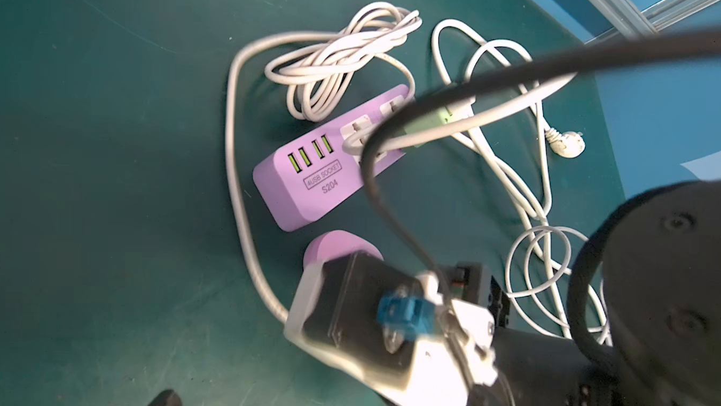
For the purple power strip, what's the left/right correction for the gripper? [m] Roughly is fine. Left by 0.01m
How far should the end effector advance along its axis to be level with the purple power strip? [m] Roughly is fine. 0.14m
